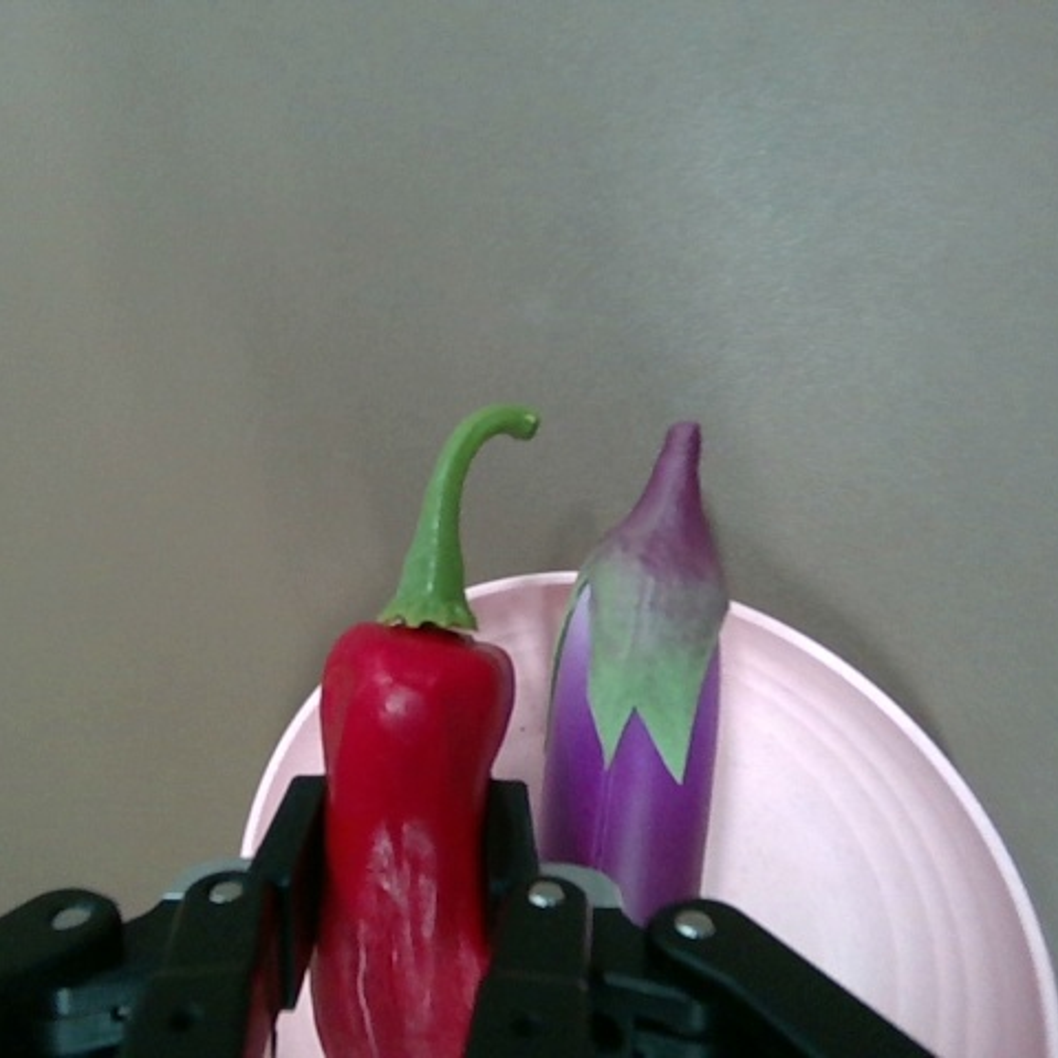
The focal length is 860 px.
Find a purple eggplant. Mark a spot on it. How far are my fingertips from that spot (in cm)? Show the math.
Where the fingertips would meet: pixel (407, 861), depth ≈ 16.4 cm
Purple eggplant: pixel (633, 721), depth ≈ 17.1 cm
Forward = object depth − fingertip depth = 17.1 − 16.4 = 0.7 cm
Right of the fingertips ≈ 4.5 cm
Down from the fingertips ≈ -2.6 cm
Total distance = √(forward² + right² + down²) = √(0.7² + 4.5² + (-2.6)²) = 5.2 cm
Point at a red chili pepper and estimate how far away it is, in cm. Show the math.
Location: (417, 695)
Edge pixels: (323, 722), (501, 738)
Apparent size = √((501 − 323)² + (738 − 722)²) = 179 px
True size ≈ 3.0 cm
Depth = focal length × true size / apparent size = 860 × 3.0 / 179 = 14.4 cm
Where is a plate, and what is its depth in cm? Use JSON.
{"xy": [854, 843], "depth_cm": 19.9}
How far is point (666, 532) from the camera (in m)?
0.17
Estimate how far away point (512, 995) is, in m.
0.09
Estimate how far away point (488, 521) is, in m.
0.25
